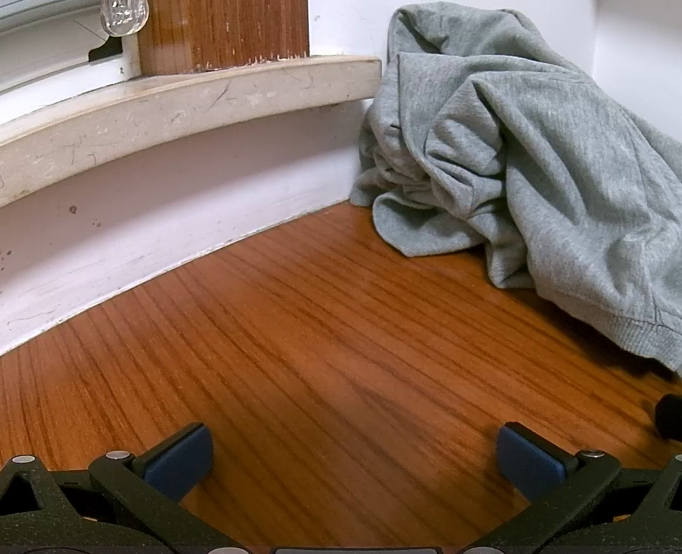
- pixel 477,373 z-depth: 0.181 m
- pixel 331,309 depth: 0.222 m
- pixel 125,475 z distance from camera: 0.080 m
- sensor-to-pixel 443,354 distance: 0.192 m
